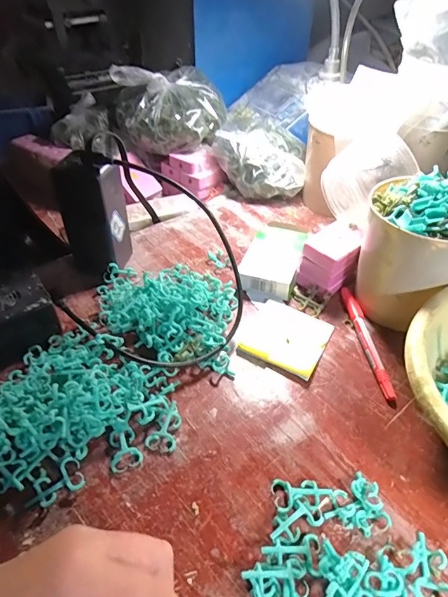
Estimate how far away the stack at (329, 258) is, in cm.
44.5
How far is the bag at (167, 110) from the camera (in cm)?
58.8
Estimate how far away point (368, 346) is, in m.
0.387
